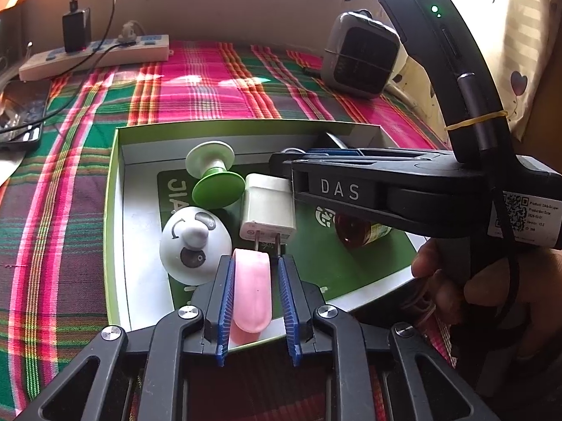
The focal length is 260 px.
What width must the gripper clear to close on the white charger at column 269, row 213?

3 cm

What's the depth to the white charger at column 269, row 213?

15 cm

